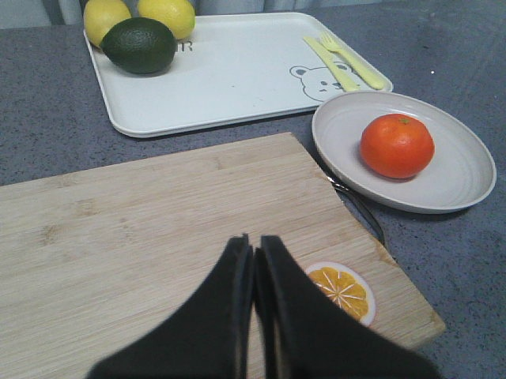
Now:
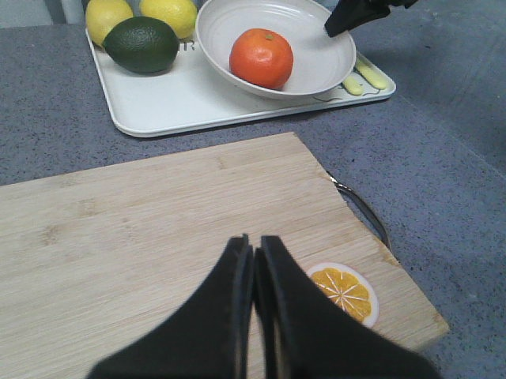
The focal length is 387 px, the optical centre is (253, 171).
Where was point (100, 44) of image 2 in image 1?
[98, 45]
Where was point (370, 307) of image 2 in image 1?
[367, 306]
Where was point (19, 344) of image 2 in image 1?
[17, 344]
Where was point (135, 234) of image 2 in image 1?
[133, 234]
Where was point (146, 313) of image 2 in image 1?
[144, 313]
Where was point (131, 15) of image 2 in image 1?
[129, 16]
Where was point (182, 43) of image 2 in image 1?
[180, 44]
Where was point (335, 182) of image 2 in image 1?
[332, 182]
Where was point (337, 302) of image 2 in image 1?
[334, 301]
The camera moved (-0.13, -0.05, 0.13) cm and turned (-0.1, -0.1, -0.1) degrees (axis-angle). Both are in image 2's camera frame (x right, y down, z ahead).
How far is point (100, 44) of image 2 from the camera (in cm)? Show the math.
Match in image 1: (98, 45)
Lens distortion: small
With the camera's turn undone = (98, 45) rotated by (0.1, 0.1, 0.1) degrees = (99, 44)
Disparity in x = 99 - 100 = -1 px, too small to triangulate
Estimated depth ~ 49.9 cm
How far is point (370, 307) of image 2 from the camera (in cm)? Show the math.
Match in image 1: (367, 306)
Lens distortion: small
With the camera's turn undone = (367, 306) rotated by (0.1, 0.1, 0.1) degrees = (367, 306)
Disparity in x = 367 - 370 = -3 px, too small to triangulate
Estimated depth ~ 28.1 cm
